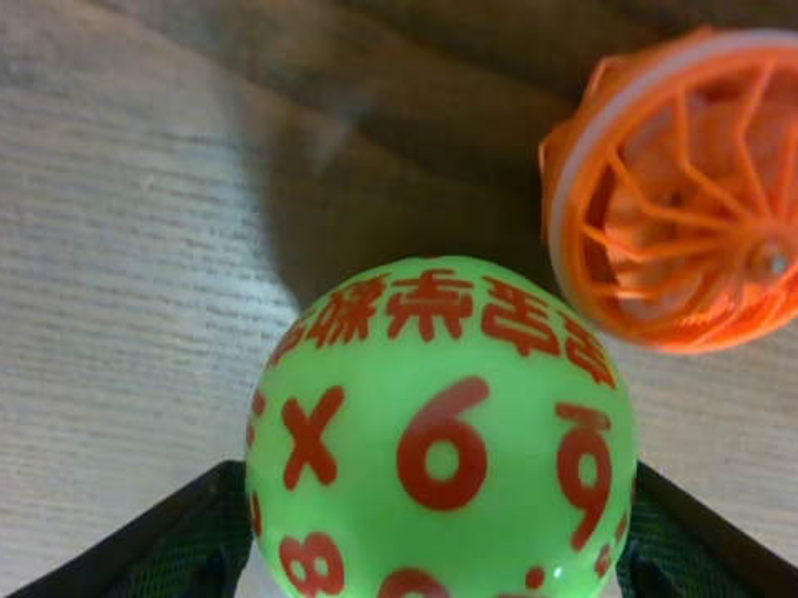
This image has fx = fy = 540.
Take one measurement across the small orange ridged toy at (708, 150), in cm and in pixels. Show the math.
Physical size ~ 4.9 cm
Edges: (674, 41), (765, 333)
Size in pixels = sqrt((765 - 674)**2 + (333 - 41)**2) = 306 px
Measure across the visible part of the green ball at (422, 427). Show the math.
Physical size ~ 5.8 cm
Edges: (248, 427), (632, 427)
Size in pixels = 632 - 248 = 384 px
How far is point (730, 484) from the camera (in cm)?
14.7
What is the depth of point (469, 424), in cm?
6.8
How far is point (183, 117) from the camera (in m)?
0.096
